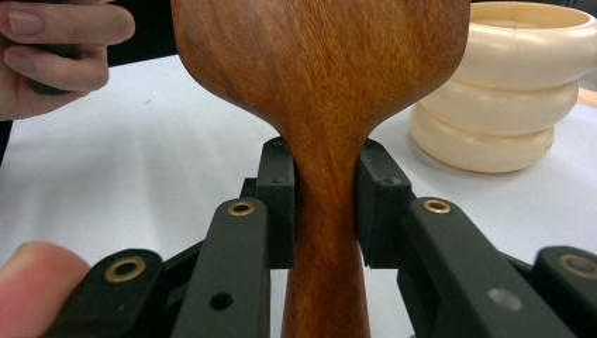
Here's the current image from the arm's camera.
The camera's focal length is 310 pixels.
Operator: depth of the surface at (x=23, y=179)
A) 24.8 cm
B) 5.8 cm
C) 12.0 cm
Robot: A) 24.8 cm
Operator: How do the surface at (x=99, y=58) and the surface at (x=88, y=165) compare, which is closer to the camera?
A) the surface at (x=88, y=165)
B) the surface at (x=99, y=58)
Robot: B) the surface at (x=99, y=58)
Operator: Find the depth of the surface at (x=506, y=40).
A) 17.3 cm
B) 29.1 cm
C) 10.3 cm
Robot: A) 17.3 cm
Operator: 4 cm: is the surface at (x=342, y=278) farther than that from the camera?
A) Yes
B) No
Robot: A) Yes
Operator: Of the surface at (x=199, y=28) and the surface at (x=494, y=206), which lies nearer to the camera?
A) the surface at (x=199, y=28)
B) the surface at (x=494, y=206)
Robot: A) the surface at (x=199, y=28)
